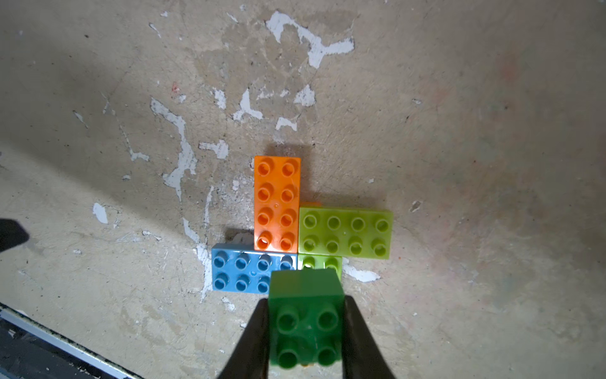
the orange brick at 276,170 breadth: 3.1 centimeters
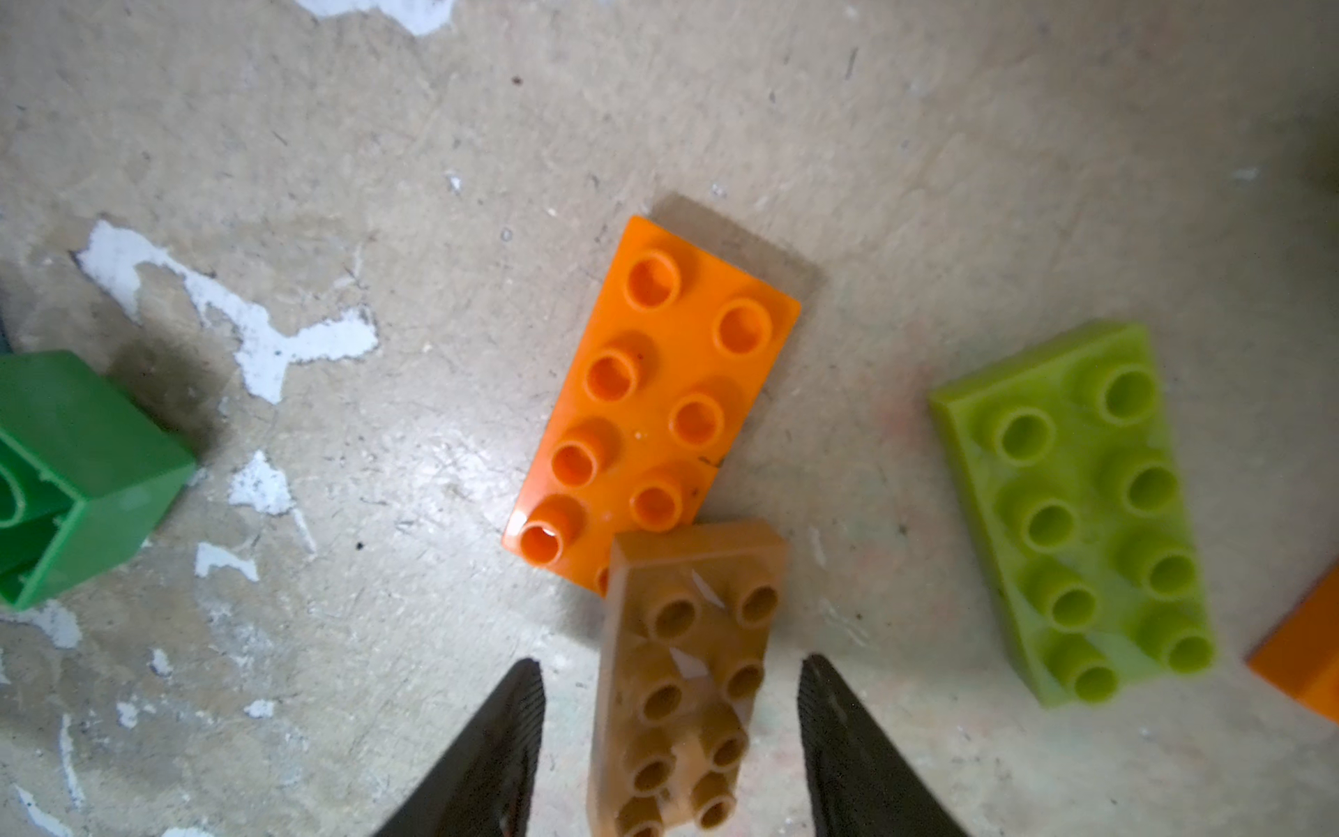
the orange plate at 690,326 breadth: 3.0 centimeters
